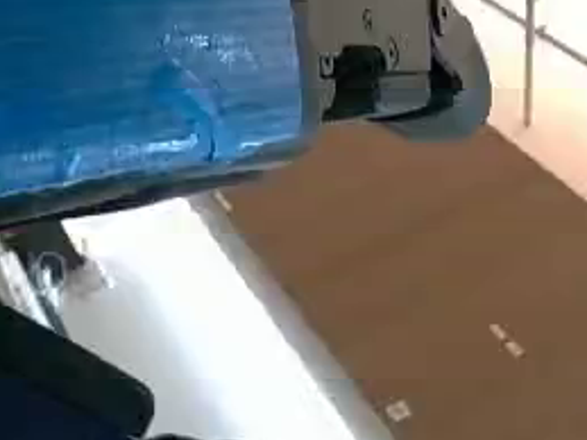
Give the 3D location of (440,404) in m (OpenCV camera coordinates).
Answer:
(0.356, 0.447, 2.110)

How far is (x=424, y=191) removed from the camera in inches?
107.50

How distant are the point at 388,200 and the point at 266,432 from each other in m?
0.801

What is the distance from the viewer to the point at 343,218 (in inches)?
106.68

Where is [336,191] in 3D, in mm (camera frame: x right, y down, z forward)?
(136, -84, 2814)

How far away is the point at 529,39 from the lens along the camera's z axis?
3473 mm

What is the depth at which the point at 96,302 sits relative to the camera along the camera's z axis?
117.74 inches

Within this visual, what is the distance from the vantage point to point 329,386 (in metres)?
2.308

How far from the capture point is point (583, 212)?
2.523 meters

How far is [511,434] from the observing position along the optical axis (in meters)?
2.003

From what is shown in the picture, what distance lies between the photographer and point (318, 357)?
7.705 feet

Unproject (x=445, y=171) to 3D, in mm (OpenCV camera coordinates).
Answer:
(473, -148, 2790)

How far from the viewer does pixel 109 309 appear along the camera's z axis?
2945 millimetres
